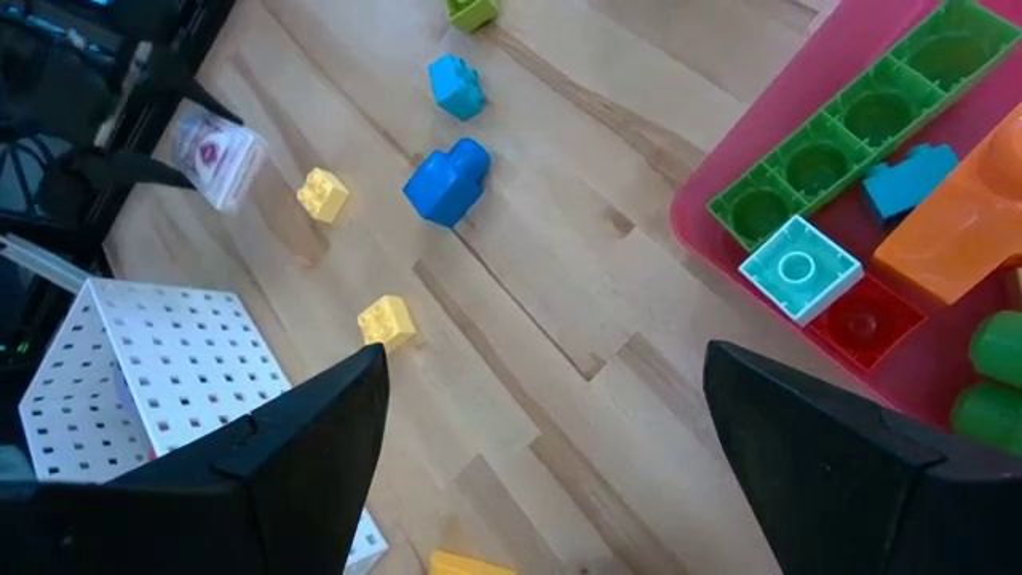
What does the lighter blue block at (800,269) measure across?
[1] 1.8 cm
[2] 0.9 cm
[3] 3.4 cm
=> 3
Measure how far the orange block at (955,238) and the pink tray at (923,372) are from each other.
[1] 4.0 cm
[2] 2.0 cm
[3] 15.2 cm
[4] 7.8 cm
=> 4
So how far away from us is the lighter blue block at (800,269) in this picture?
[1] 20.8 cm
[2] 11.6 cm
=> 1
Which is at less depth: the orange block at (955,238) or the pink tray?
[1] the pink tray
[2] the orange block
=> 2
